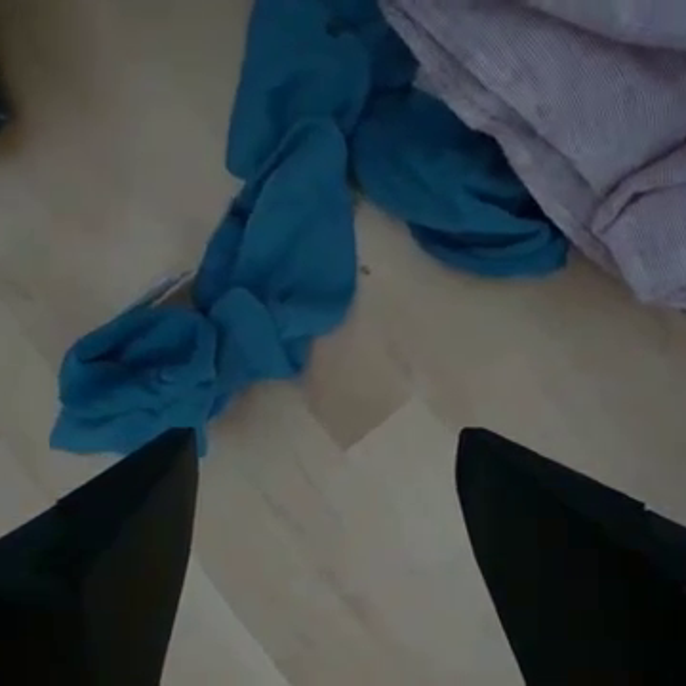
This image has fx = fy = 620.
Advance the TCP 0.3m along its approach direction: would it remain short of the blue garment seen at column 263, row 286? nope
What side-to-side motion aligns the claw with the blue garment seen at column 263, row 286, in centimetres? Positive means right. -1.3
